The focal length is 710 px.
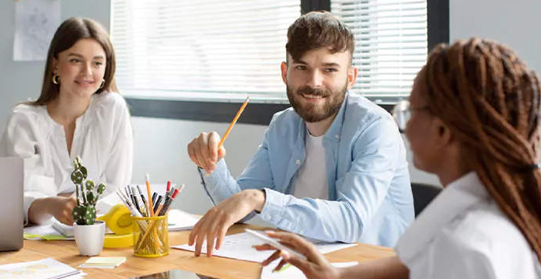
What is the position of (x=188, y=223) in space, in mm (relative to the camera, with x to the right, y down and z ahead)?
(-237, 243, 2054)

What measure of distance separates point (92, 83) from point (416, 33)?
1.37 metres

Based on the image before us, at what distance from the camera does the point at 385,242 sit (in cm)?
211

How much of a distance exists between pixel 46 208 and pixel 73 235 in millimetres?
139

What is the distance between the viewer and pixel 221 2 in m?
3.90

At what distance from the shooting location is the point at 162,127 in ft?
13.6

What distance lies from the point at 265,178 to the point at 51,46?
1.04 m

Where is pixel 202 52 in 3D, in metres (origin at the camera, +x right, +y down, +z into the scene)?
(-0.39, -0.49, 4.02)

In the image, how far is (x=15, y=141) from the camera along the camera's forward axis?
249 centimetres

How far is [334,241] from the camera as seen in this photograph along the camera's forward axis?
5.87 feet

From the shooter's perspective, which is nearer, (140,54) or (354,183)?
(354,183)

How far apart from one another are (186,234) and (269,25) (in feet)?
6.45

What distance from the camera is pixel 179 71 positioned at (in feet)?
13.6

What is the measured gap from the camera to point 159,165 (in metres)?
4.16

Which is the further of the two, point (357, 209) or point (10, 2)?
point (10, 2)

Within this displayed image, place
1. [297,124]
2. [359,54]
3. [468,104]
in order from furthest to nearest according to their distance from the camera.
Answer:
[359,54]
[297,124]
[468,104]

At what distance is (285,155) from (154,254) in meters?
0.70

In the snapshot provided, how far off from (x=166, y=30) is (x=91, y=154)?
1.73 m

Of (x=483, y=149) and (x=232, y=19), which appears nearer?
(x=483, y=149)

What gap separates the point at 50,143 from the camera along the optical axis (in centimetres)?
255

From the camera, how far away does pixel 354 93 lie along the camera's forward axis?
2.26 metres

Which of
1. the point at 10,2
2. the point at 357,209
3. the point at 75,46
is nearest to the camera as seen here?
the point at 357,209

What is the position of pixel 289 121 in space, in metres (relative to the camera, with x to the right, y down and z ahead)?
(0.06, -0.06, 2.28)
